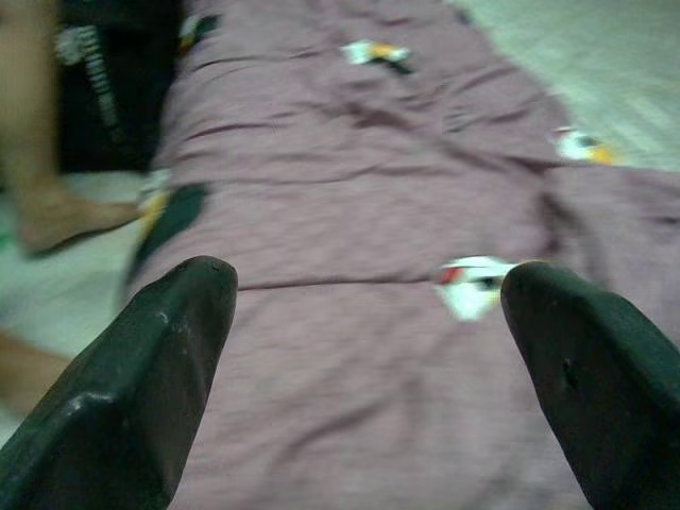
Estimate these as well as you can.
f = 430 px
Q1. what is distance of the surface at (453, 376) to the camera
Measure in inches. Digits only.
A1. 9.1

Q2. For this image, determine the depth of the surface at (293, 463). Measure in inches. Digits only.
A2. 8.2

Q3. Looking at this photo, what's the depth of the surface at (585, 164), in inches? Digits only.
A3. 17.0

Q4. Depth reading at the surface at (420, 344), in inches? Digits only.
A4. 10.6

